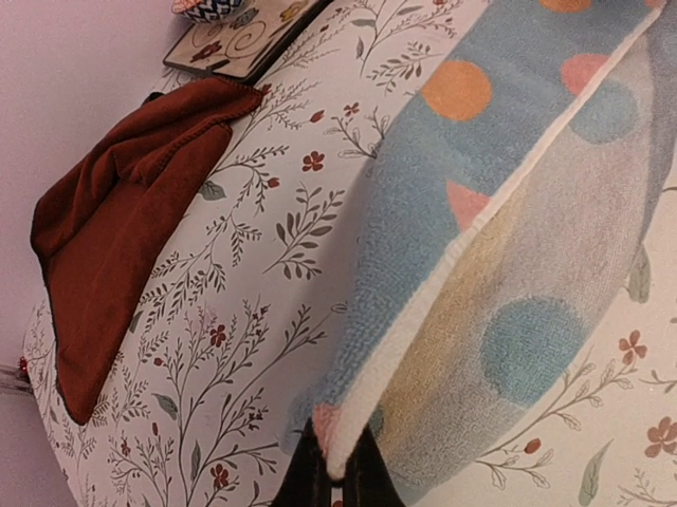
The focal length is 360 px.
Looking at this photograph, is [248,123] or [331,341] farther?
[248,123]

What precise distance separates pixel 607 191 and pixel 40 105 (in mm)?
518

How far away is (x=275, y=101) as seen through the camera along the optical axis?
0.884 feet

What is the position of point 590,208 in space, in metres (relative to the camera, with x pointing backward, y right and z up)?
(-0.139, 0.119, 0.019)

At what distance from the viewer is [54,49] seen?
0.281m

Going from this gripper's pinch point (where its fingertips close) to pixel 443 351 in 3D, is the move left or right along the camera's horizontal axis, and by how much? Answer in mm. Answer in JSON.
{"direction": "right", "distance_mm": 47}

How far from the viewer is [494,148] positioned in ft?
0.561

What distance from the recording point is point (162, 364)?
0.230 meters

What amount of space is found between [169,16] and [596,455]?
570mm

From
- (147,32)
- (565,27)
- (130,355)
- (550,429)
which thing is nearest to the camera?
(550,429)

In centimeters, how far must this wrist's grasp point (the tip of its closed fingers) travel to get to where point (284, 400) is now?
9.8

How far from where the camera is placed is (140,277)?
0.859ft

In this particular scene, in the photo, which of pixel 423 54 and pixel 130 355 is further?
pixel 130 355

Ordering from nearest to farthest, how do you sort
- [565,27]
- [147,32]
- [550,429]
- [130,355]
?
[550,429], [565,27], [130,355], [147,32]

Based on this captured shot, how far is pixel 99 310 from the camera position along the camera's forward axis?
0.264 meters

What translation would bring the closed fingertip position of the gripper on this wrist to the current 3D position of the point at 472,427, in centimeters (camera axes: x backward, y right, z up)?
(-4.2, 5.9, -2.5)

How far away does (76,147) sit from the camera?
1.171ft

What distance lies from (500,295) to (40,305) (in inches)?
20.39

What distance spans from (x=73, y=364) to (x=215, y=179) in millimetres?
217

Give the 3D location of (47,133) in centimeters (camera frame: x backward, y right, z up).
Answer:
(-31.9, -34.3, 13.7)

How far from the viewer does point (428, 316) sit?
0.157 metres

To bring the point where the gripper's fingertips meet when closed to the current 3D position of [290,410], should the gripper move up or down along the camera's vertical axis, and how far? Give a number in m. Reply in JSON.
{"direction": "down", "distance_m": 0.035}

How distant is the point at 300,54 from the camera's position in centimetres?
28.0

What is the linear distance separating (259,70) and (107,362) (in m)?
0.283

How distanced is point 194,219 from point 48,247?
0.900ft

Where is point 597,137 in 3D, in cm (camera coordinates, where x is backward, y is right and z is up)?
(-14.6, 13.4, 5.7)

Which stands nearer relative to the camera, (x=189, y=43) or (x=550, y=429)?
(x=550, y=429)
